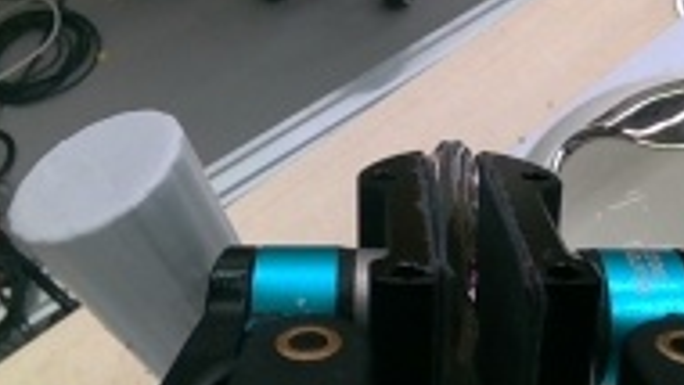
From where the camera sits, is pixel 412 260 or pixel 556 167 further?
pixel 556 167

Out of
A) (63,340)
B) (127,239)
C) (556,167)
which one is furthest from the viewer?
(63,340)

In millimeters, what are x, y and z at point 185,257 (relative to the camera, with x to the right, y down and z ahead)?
(-17, 7, 87)

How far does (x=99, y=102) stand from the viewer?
138.8 cm

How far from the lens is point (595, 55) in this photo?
43.9cm

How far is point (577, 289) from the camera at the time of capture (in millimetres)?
79

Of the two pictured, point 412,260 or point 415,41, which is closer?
point 412,260

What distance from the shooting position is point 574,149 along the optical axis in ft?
0.826

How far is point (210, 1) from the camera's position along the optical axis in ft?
4.885

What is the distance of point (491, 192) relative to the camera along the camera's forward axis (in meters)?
0.100

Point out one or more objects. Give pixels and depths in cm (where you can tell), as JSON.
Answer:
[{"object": "key ring", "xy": [455, 347]}, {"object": "white post", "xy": [117, 224], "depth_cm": 7.7}]

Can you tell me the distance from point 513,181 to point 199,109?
127.5 centimetres

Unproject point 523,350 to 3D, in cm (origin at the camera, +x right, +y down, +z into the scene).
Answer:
(1.9, 1.7, 8.2)

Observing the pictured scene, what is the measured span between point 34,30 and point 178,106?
1.199 ft

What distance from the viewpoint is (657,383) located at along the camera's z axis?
0.065 meters

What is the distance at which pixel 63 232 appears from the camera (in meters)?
0.077

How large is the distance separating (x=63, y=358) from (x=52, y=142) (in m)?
1.046

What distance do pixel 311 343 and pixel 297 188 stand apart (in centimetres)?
34.8
